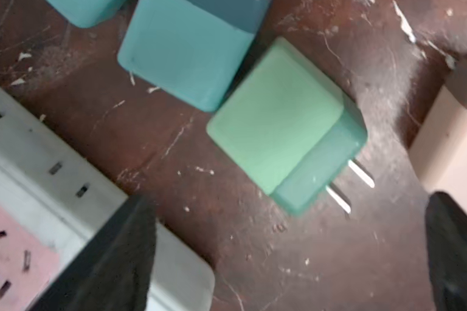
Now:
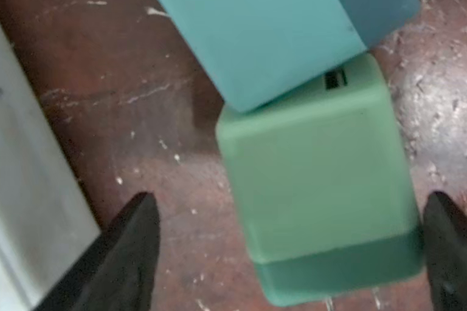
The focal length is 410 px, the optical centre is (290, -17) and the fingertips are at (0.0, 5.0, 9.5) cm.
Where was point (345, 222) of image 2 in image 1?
[302, 136]
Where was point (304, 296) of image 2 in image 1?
[311, 194]
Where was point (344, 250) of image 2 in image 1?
[312, 153]
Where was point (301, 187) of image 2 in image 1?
[266, 131]
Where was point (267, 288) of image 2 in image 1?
[288, 206]
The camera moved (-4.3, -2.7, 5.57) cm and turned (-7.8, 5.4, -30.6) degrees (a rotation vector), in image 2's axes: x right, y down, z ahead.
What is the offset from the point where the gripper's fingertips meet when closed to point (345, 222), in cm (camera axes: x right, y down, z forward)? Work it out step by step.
Match in image 1: (302, 136)
Lens distortion: small
Corrected for the turn = (302, 136) rotated by (7.8, -5.4, 30.6) degrees = (202, 54)
Parallax in y = 54 - 222 = -168 px
Pixels from centre = 54 - (-17) = 71 px
Depth = (focal length × move down - pixels from centre × move ahead) / parallax = (410 × (-2.7) - 71 × 5.57) / (-168) = (-1107 - 395.47) / (-168) = -1502.47 / (-168) = 8.9 cm
Right of the camera ≈ 1.2 cm
Down from the camera ≈ 4.9 cm
From the fingertips = (right, down, depth) - fingertips = (1.2, 4.9, 8.9) - (0.0, 5.0, 9.5) = (1.2, -0.1, -0.6) cm
If I closed now, would that point be between the fingertips? yes
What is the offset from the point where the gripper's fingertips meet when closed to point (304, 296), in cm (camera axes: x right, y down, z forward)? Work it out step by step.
Match in image 1: (311, 194)
Lens distortion: small
Corrected for the turn = (311, 194) rotated by (7.8, -5.4, 30.6) degrees = (183, 105)
Parallax in y = 105 - 296 = -191 px
Pixels from centre = 105 - (-17) = 122 px
Depth = (focal length × move down - pixels from centre × move ahead) / parallax = (410 × (-2.7) - 122 × 5.57) / (-191) = (-1107 - 679.54) / (-191) = -1786.54 / (-191) = 9.4 cm
Right of the camera ≈ 0.3 cm
Down from the camera ≈ 6.7 cm
From the fingertips = (right, down, depth) - fingertips = (0.3, 6.7, 9.4) - (0.0, 5.0, 9.5) = (0.3, 1.7, -0.1) cm
If I closed now, would that point be between the fingertips? maybe
